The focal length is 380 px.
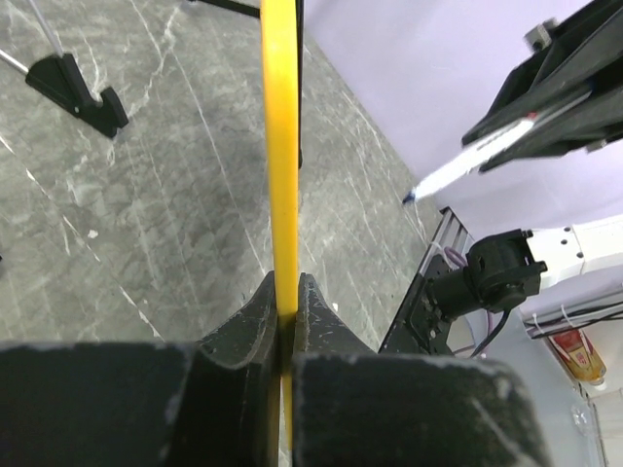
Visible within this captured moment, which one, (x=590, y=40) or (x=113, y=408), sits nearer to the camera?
(x=113, y=408)

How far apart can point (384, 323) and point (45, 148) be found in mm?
378

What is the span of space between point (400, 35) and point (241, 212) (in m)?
0.518

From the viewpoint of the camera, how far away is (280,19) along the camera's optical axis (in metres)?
0.060

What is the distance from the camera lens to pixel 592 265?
432 millimetres

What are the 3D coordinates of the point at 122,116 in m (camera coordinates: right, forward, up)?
(-0.153, 0.308, 0.098)

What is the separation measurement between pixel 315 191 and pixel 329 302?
153 mm

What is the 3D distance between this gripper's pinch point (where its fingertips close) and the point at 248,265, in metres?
0.215

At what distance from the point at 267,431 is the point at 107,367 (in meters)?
0.045

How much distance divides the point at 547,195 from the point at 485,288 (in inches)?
13.47

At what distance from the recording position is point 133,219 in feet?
0.983

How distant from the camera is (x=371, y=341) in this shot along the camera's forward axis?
1.404ft

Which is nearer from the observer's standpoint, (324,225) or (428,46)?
(324,225)

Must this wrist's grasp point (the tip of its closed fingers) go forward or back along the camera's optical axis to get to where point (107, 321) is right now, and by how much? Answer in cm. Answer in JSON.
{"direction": "forward", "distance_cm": 10.3}

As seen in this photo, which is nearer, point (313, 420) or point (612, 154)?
point (313, 420)

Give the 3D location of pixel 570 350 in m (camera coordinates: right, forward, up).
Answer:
(0.567, 0.820, -0.250)

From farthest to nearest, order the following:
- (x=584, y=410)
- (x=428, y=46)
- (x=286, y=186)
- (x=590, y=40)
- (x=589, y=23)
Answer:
(x=584, y=410) → (x=428, y=46) → (x=589, y=23) → (x=590, y=40) → (x=286, y=186)

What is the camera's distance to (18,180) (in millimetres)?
254

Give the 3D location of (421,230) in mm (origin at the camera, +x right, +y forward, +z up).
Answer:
(191, 657, 10)

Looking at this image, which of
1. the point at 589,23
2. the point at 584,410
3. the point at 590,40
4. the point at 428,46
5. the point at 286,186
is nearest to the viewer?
the point at 286,186

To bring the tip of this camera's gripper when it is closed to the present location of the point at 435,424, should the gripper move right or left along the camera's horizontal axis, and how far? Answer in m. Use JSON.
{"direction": "right", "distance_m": 0.016}

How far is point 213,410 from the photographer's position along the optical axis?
4.5cm

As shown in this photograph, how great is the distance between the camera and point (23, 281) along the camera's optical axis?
23.0 cm

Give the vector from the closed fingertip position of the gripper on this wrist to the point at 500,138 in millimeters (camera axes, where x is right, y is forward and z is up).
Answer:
(94, 25, 63)

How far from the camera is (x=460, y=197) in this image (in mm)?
772

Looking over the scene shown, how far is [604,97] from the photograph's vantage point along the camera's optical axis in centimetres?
16.8

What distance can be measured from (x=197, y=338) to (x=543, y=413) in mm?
650
